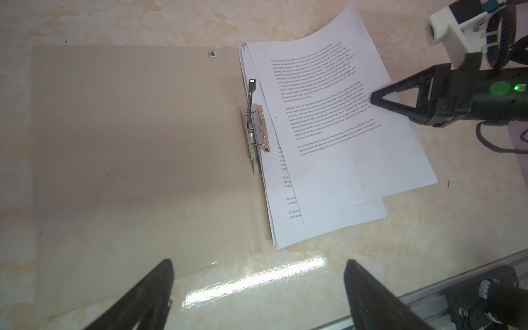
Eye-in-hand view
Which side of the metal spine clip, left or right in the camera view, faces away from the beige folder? right
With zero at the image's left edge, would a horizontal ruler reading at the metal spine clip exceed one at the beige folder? yes
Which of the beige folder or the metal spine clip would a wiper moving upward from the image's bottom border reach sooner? the beige folder
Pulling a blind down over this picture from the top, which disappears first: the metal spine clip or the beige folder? the metal spine clip
